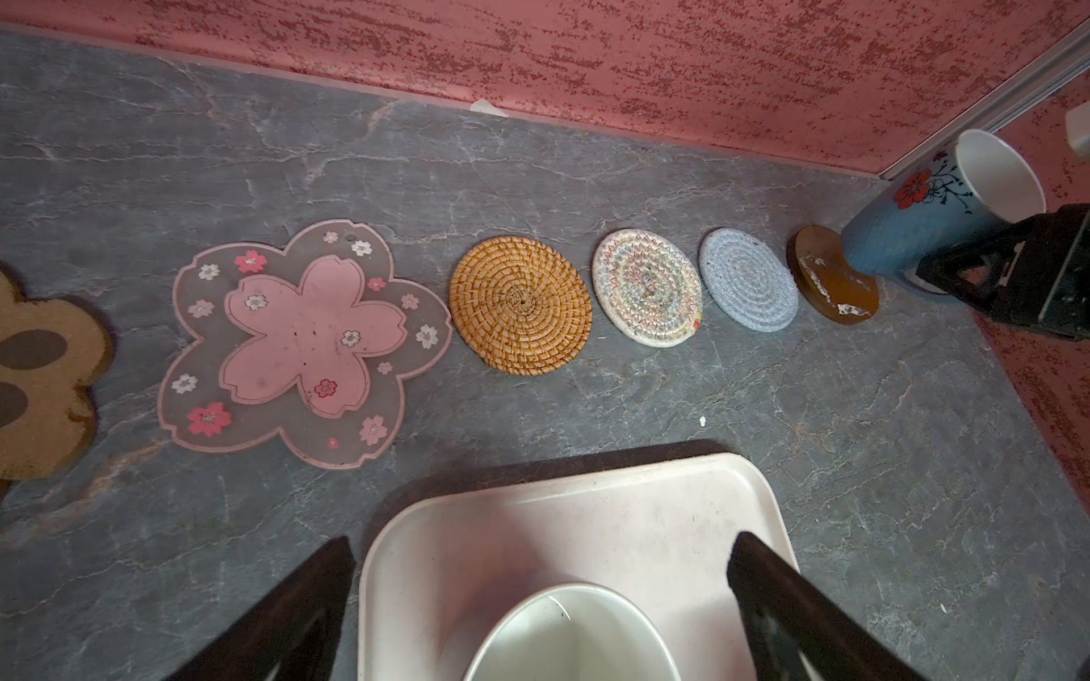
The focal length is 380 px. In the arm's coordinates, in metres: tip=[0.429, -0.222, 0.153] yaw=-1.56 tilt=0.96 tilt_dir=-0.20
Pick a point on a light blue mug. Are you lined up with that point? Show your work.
Light blue mug: at (971, 192)
Going straight down, the gripper lands at: (464, 550)
Gap right in the image ≈ 0.320 m
Gap up in the image ≈ 0.209 m
Image right, in the arm's axes = (cos(yaw), sin(yaw)) = (cos(-1.56), sin(-1.56)) = (0.011, -1.000)
Image up, in the arm's axes = (-sin(yaw), cos(yaw)) = (1.000, 0.011)
Move = gap right × image right + gap up × image up = 0.320 × (0.011, -1.000) + 0.209 × (1.000, 0.011) = (0.213, -0.318) m
Goal = tip + move = (0.429, -0.222) + (0.213, -0.318) = (0.642, -0.540) m
Distance to move = √(0.213² + (-0.318)²) = 0.383 m
Lined up (within 0.02 m)? 0.383 ≥ 0.02, so no
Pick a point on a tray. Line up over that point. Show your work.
Tray: at (637, 528)
Going straight down, the gripper lands at: (464, 550)
Gap right in the image ≈ 0.110 m
Gap up in the image ≈ 0.010 m
Image right, in the arm's axes = (cos(yaw), sin(yaw)) = (cos(-1.56), sin(-1.56)) = (0.011, -1.000)
Image up, in the arm's axes = (-sin(yaw), cos(yaw)) = (1.000, 0.011)
Move = gap right × image right + gap up × image up = 0.110 × (0.011, -1.000) + 0.010 × (1.000, 0.011) = (0.011, -0.110) m
Goal = tip + move = (0.429, -0.222) + (0.011, -0.110) = (0.440, -0.332) m
Distance to move = √(0.011² + (-0.110)²) = 0.111 m
Lined up before the move (within 0.02 m)? 0.111 ≥ 0.02, so no
